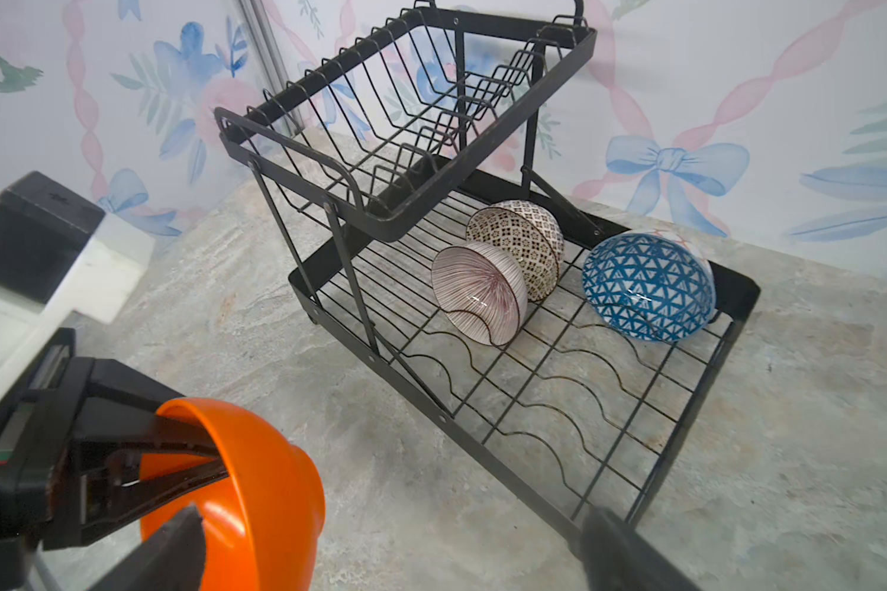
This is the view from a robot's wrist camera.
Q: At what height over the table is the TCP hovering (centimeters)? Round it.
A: 30cm
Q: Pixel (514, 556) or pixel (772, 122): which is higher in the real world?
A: Pixel (772, 122)
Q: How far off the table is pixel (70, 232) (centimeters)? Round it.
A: 34cm
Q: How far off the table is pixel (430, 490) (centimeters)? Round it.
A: 0cm
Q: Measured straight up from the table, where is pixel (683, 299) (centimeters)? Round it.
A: 4cm
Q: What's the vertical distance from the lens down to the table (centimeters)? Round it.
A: 41cm
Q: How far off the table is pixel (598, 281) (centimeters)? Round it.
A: 4cm
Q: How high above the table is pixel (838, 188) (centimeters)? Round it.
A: 8cm
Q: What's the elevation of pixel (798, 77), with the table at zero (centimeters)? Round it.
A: 17cm
